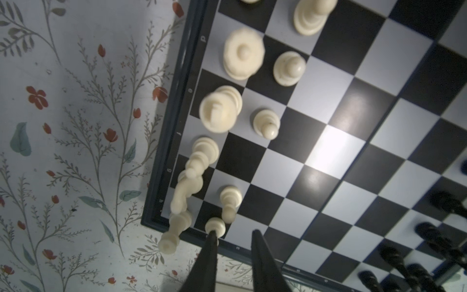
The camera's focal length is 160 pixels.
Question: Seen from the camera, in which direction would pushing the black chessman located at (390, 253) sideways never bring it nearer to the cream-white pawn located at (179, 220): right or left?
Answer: right

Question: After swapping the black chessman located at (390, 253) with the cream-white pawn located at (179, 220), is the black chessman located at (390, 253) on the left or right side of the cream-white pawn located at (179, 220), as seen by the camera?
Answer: left

